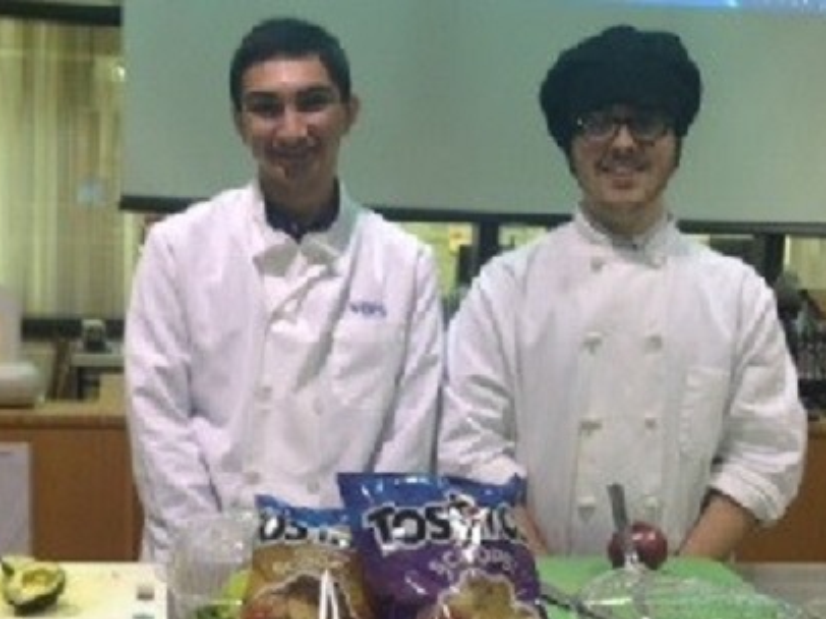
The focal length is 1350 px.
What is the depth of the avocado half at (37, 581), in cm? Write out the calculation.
Endpoints: (2, 585), (65, 585)
Actual size ≈ 5.0 cm
Size in pixels = 65 - 2 = 63 px
Distance from the camera = focal length · actual size / size in pixels = 1350 · 5.0 / 63 = 107.1 cm
